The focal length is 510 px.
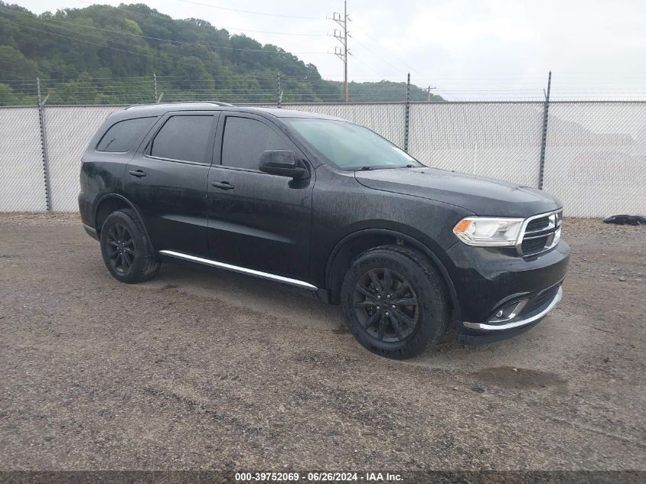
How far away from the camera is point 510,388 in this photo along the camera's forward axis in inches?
125

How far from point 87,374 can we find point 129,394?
45cm

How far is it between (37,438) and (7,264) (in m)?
4.63

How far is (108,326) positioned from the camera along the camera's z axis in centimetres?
417

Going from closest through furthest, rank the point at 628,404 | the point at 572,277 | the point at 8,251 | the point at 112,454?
the point at 112,454 → the point at 628,404 → the point at 572,277 → the point at 8,251

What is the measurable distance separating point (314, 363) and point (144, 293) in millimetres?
2345

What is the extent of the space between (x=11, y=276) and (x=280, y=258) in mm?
3641

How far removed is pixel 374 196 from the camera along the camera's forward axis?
3.50m

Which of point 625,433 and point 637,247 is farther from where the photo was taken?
point 637,247

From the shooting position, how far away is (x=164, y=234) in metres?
4.81

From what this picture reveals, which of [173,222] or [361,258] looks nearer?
[361,258]

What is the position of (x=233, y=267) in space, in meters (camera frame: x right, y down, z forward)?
(-0.76, 0.21, 4.33)

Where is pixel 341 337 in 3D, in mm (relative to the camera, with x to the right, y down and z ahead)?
(147, 750, 3988)

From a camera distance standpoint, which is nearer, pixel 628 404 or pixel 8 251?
pixel 628 404

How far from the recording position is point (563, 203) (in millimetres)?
10043

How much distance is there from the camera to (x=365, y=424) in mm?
2727

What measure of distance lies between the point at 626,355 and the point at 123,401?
341cm

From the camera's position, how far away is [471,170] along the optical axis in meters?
10.4

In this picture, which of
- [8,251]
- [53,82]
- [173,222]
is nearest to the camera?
[173,222]

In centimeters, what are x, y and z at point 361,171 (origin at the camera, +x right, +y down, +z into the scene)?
(29, -54, 387)

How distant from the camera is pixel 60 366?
3395mm

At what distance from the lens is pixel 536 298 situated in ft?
11.3

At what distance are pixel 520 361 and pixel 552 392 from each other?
1.54 ft
